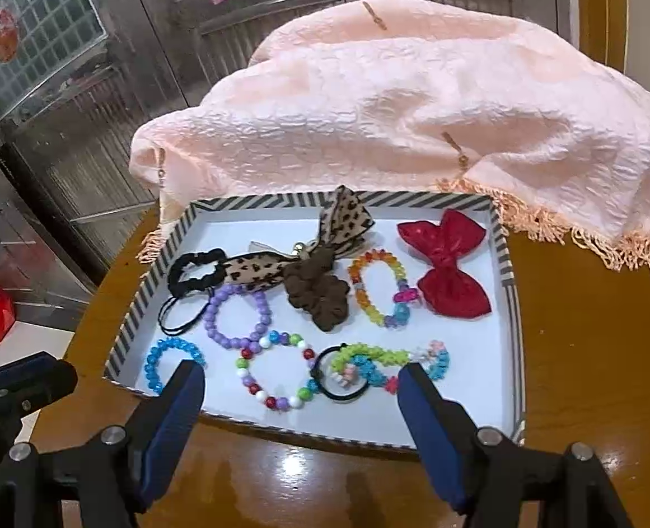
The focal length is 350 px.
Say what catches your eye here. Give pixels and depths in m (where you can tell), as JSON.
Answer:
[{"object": "blue bead bracelet", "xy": [173, 356]}, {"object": "multicolour bead bracelet", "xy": [277, 370]}, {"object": "red bow", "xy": [448, 261], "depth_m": 0.278}, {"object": "striped-rim white tray", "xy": [514, 354], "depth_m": 0.206}, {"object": "peach fringed cloth", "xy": [425, 107], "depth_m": 0.352}]

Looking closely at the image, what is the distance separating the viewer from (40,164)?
83.8 cm

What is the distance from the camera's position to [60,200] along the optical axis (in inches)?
38.15

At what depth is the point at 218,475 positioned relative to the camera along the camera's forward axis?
21.4 centimetres

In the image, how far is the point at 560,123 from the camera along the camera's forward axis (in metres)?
0.251

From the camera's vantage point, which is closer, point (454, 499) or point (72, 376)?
point (454, 499)

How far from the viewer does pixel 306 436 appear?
202 mm

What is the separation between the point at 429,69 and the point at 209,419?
459mm

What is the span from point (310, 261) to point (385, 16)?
414mm

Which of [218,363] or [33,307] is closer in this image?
[218,363]

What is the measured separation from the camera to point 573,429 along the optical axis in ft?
0.596

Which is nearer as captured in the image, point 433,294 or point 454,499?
point 454,499

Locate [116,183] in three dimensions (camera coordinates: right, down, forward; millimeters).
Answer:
(-631, -254, 887)

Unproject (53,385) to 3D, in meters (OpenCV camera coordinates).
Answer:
(-0.132, 0.059, 0.120)

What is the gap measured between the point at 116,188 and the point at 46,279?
939 millimetres

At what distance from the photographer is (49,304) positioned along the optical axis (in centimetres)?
164.8

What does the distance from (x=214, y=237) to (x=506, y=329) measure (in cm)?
31.7

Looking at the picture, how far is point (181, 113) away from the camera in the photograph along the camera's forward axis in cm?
38.3
